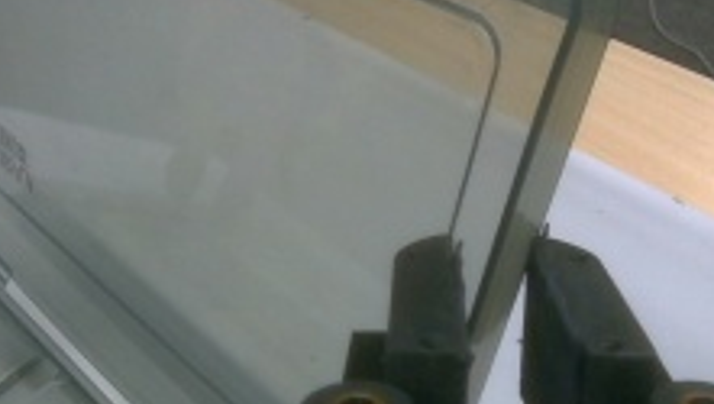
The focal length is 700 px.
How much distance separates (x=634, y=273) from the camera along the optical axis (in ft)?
0.752

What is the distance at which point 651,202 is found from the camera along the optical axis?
0.249 metres

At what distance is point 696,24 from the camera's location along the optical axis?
4.498 ft

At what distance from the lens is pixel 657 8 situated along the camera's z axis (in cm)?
141.7

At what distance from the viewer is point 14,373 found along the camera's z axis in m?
0.232

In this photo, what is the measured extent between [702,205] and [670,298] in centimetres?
7.0

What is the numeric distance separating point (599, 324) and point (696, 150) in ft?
0.808

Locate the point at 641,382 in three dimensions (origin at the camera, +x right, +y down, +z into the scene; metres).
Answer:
(0.031, 0.019, 0.072)

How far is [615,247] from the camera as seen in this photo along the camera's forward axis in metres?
0.238

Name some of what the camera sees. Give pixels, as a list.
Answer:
- lid (227, 134)

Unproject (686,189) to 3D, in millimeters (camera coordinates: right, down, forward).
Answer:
(136, -6, 278)

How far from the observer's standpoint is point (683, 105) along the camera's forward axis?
0.312m

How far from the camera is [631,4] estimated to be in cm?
143.3
